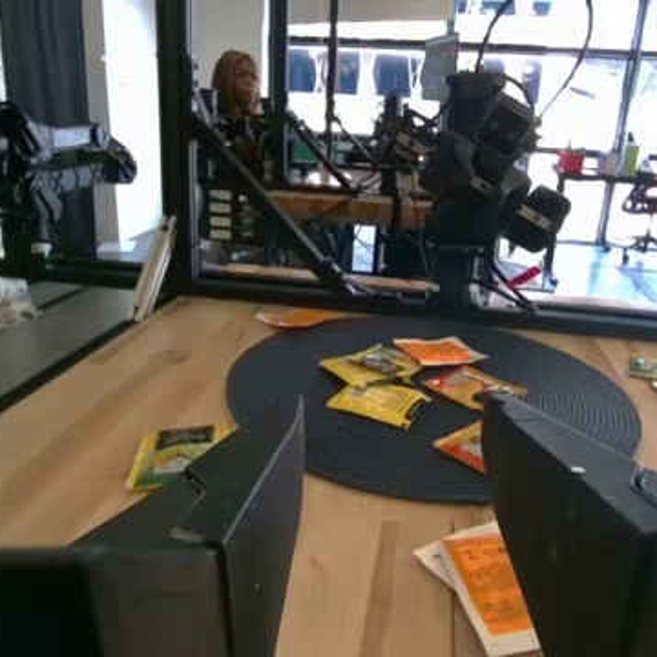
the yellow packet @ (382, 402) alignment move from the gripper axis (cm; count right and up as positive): (1.8, -19.3)
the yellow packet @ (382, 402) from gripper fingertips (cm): 41.8
